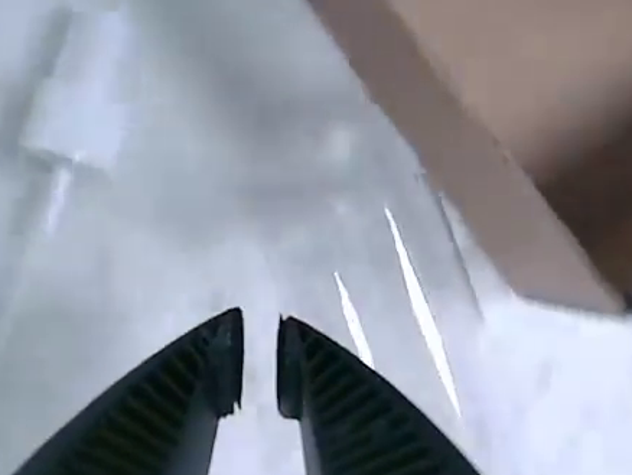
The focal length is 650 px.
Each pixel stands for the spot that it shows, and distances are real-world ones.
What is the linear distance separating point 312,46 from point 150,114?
49 millimetres

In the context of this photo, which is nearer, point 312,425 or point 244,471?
point 312,425

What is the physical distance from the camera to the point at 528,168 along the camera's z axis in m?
0.188

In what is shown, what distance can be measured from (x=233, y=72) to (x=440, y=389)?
10.6cm

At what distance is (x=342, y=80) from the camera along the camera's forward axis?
0.186 meters

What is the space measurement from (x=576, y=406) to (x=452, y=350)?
39 mm

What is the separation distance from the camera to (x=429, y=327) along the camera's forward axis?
0.600 feet

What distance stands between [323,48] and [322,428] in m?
0.118

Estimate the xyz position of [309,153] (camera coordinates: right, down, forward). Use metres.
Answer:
(-0.002, -0.023, 0.183)

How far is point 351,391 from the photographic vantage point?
0.111 meters

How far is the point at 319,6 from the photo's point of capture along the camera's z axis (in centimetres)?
18.0

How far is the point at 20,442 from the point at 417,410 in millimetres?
117

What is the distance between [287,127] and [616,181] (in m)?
0.095

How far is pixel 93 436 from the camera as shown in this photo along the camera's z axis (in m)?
0.097

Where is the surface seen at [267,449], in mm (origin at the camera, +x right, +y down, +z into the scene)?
(-13, 58, 175)

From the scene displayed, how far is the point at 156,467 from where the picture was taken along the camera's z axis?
0.092 meters

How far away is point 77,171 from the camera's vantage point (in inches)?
6.92

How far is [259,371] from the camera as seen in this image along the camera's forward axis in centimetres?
17.7

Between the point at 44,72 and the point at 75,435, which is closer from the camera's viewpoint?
the point at 75,435

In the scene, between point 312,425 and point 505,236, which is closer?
point 312,425

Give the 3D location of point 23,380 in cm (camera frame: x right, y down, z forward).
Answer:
(-7.8, 3.8, 17.0)
